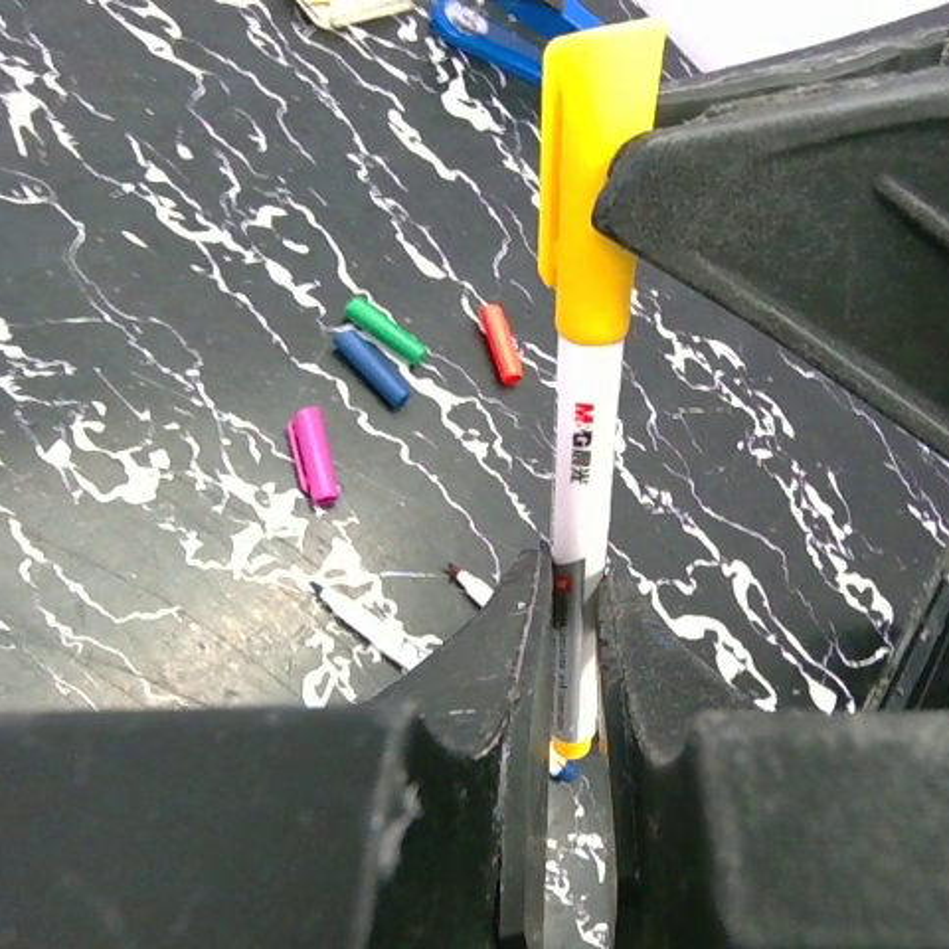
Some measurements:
Q1. If someone said the camera shows the green cap located at (x=358, y=311) on the gripper's right, would you disagree or agree?
A1. disagree

Q2. Which way should the purple cap located at (x=307, y=433) slide to get farther from the centre of the photo, right or left?
A2. left

